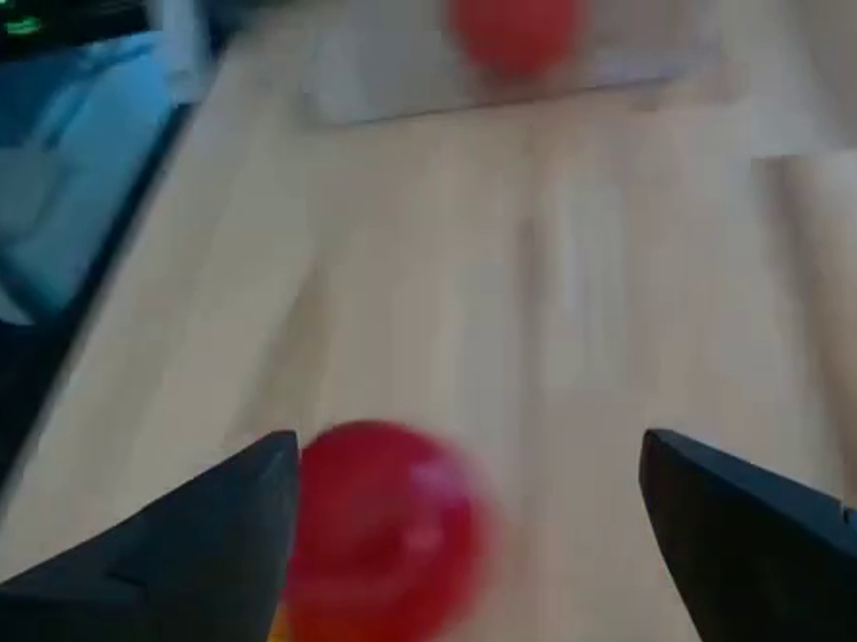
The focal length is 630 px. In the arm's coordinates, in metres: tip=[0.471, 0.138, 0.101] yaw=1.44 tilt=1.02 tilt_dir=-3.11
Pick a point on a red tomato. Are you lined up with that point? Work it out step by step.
Red tomato: at (515, 31)
Going straight down, the gripper lands at: (543, 609)
Error right in the image ≈ 0.020 m (measured in the arm's xy plane; from this camera angle, the point appears left of the landing spot)
Error up in the image ≈ 0.253 m
Image right, in the arm's axes = (cos(yaw), sin(yaw)) = (cos(1.44), sin(1.44)) = (0.130, 0.991)
Image up, in the arm's axes = (-sin(yaw), cos(yaw)) = (-0.991, 0.130)
Move = error right × image right + error up × image up = 0.020 × (0.130, 0.991) + 0.253 × (-0.991, 0.130) = (-0.248, 0.053) m
New position = tip + move = (0.471, 0.138) + (-0.248, 0.053) = (0.223, 0.191) m
Length of the move = √((-0.248)² + 0.053²) = 0.254 m
Lined up (within 0.02 m)? 0.254 ≥ 0.02, so no
